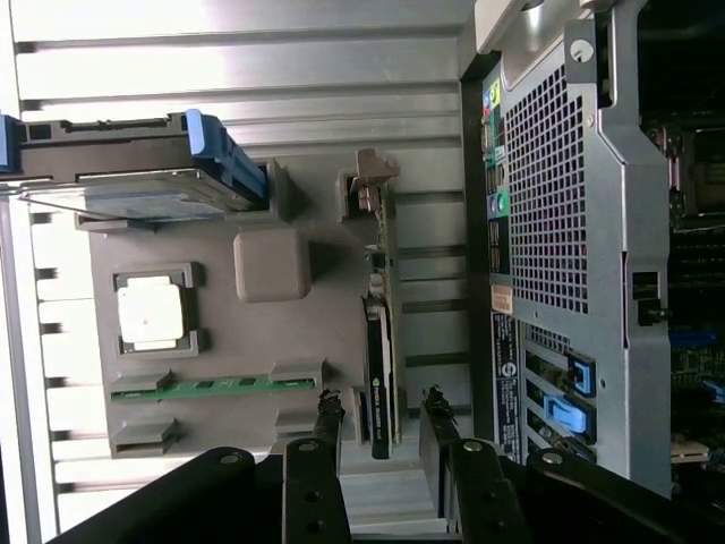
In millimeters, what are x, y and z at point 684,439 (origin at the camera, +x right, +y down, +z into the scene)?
(232, 116, 316)

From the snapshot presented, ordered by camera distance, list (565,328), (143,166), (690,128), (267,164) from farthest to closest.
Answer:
(690,128) > (267,164) > (565,328) > (143,166)

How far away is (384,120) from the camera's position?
12.68 inches

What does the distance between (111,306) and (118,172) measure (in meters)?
0.18

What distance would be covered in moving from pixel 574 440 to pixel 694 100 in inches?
10.29

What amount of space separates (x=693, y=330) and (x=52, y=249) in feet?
1.53

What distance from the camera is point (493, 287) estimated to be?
30.4cm

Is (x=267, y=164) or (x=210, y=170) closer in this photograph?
(x=210, y=170)

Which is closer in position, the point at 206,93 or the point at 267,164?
the point at 267,164

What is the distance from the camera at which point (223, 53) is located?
31.6cm

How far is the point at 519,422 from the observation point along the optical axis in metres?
0.32

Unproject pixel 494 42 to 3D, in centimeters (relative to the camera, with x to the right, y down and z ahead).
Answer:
(7.6, -13.5, 25.4)

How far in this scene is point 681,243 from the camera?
0.31 m

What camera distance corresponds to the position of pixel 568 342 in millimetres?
206

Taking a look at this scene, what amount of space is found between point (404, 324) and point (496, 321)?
65 mm

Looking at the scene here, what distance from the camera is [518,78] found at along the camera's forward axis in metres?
0.25

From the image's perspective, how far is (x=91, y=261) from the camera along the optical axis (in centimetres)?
31.4
